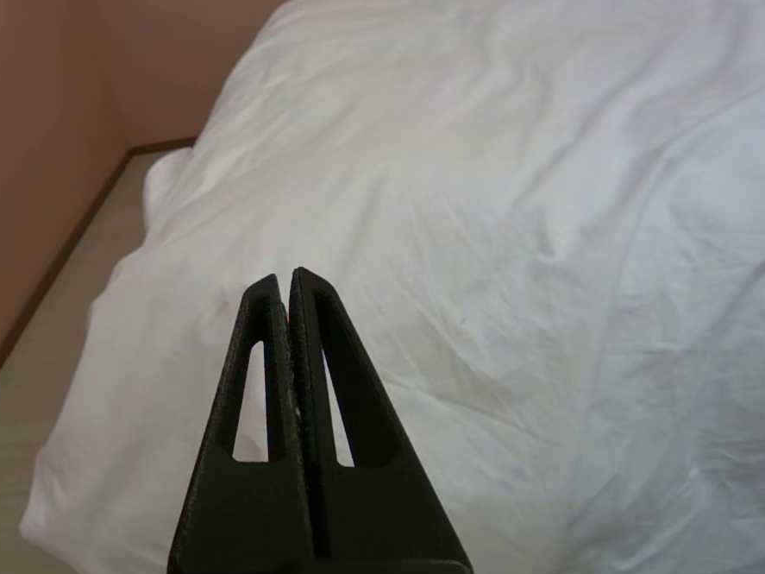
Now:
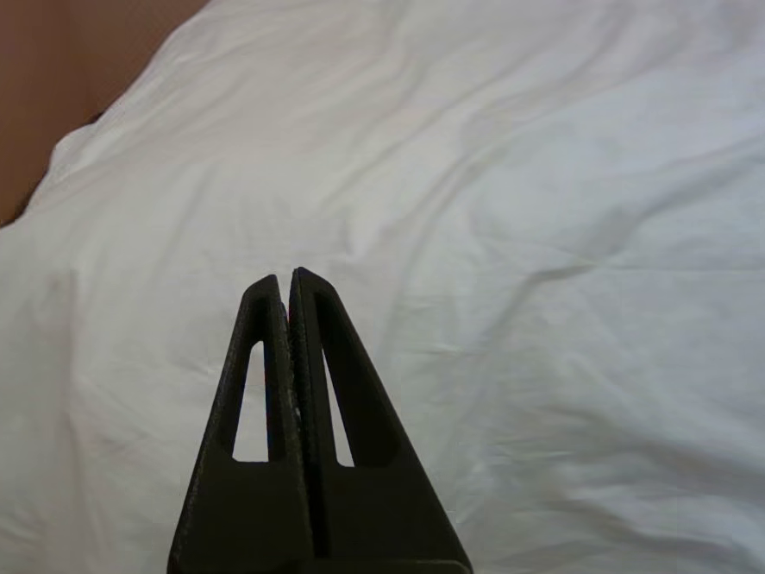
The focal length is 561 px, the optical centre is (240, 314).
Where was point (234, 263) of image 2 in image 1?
[421, 272]
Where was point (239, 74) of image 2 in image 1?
[346, 92]
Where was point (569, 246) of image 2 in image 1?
out of view
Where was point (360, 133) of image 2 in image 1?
[519, 137]
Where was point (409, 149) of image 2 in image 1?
[583, 150]
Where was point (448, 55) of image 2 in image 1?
[562, 62]
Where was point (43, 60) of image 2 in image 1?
[79, 99]
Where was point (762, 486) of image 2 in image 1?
out of view
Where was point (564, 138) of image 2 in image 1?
[757, 128]
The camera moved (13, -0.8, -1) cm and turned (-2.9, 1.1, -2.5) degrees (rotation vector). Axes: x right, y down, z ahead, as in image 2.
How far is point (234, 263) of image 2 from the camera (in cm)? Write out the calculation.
In image 1: (421, 272)
Lens distortion: small
With the camera's turn undone = (421, 272) rotated by (2.9, -1.1, 2.5) degrees = (412, 251)
Shift in x = 412 - 234 = 178 px
Pixels from centre = 412 - 240 = 172 px
Depth = (focal length * move right - pixels from centre * move ahead) / shift = (561 * 13 - 172 * (-1)) / 178 = (7293 - (-172)) / 178 = 7465 / 178 = 41.9 cm
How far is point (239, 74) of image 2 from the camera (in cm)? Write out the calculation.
In image 1: (346, 92)
Lens distortion: small
With the camera's turn undone = (346, 92) rotated by (2.9, -1.1, 2.5) degrees = (347, 64)
Shift in x = 347 - 239 = 108 px
Pixels from centre = 347 - 240 = 107 px
Depth = (focal length * move right - pixels from centre * move ahead) / shift = (561 * 13 - 107 * (-1)) / 108 = (7293 - (-107)) / 108 = 7400 / 108 = 68.5 cm
